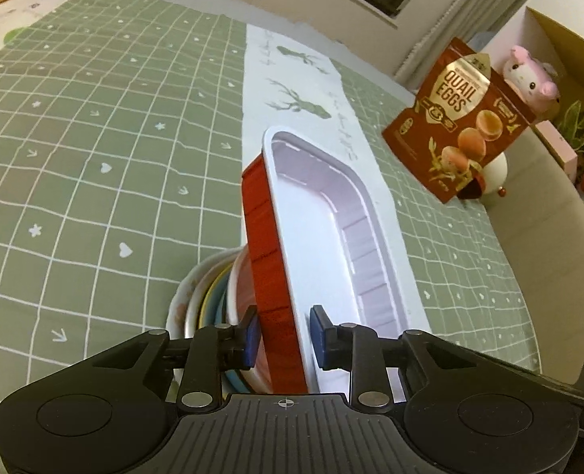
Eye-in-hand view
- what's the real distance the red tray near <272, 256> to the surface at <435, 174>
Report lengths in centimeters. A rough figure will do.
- ~68 centimeters
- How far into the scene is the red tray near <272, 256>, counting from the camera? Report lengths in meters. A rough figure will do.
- I'd estimate 0.13 meters.
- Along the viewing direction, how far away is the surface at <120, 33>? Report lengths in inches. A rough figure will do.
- Estimated at 17 inches.
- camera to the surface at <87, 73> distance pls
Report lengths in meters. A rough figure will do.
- Looks like 0.35 meters.
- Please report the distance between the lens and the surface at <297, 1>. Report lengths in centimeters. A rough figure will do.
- Close to 158 centimeters.
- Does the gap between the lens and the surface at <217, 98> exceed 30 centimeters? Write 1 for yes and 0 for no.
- 1
